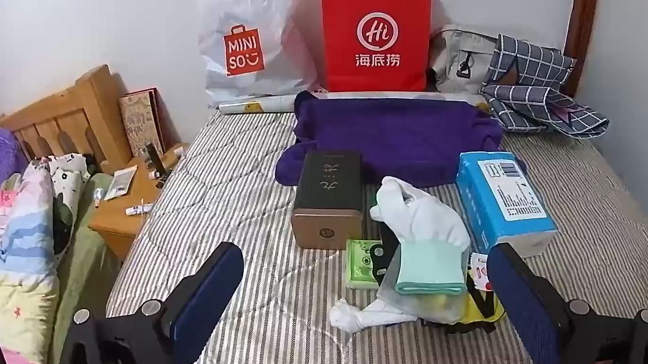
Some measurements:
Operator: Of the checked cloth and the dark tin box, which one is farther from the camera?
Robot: The checked cloth
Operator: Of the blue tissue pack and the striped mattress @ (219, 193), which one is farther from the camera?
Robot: The striped mattress
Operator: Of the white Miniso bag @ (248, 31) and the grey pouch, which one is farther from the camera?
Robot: The grey pouch
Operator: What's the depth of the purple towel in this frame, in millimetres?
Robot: 534 mm
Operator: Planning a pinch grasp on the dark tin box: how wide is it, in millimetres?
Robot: 81 mm
